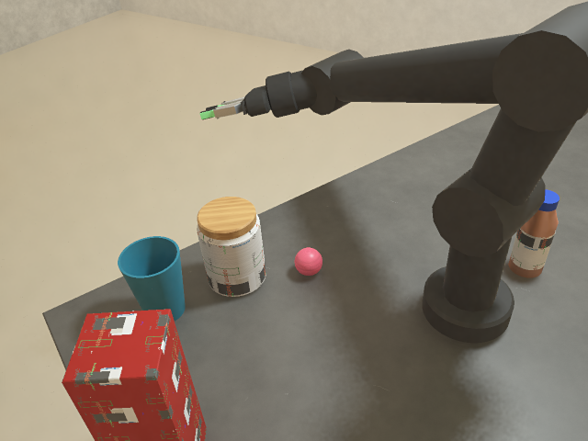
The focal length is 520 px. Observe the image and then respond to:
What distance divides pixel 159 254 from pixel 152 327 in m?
0.267

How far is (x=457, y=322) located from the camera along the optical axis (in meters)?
0.630

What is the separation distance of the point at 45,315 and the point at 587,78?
27.28 inches

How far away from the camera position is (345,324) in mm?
680

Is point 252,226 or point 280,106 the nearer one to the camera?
point 252,226

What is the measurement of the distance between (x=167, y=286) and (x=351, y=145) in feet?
6.061

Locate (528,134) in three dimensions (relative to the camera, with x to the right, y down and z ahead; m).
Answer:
(0.210, -0.077, 0.470)

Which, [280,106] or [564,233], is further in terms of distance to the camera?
[280,106]

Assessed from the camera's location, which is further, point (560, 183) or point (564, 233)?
point (560, 183)

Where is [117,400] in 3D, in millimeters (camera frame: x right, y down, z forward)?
(-141, 144, 420)

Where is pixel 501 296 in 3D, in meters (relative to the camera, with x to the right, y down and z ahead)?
(0.259, 0.095, 0.656)

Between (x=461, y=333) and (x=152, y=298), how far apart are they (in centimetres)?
38.1

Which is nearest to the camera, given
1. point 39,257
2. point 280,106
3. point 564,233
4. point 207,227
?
point 207,227

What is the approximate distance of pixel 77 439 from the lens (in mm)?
1349

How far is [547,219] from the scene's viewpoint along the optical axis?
0.667m

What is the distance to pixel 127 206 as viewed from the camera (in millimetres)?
2131

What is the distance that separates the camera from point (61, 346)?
0.678m

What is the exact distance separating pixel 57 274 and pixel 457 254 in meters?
1.607

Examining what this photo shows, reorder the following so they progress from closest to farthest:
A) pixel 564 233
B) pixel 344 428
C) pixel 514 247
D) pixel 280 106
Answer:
pixel 344 428, pixel 514 247, pixel 564 233, pixel 280 106

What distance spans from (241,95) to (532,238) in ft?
7.821

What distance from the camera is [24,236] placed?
2.015m

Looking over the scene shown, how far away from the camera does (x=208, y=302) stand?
0.723m

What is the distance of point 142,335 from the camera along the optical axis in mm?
434
